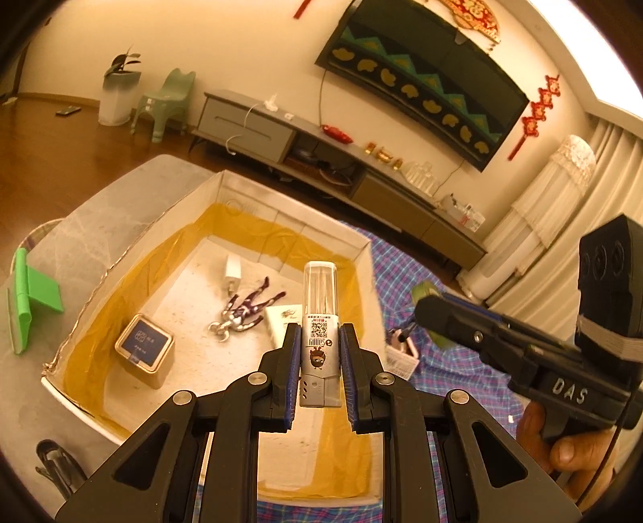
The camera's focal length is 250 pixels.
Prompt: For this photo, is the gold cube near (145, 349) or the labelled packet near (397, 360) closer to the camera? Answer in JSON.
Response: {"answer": "gold cube"}

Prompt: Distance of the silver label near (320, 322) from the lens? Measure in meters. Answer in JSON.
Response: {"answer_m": 0.120}

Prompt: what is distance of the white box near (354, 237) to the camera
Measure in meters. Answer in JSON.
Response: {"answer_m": 0.330}

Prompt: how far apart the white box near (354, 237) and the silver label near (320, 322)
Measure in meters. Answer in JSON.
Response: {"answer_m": 0.225}

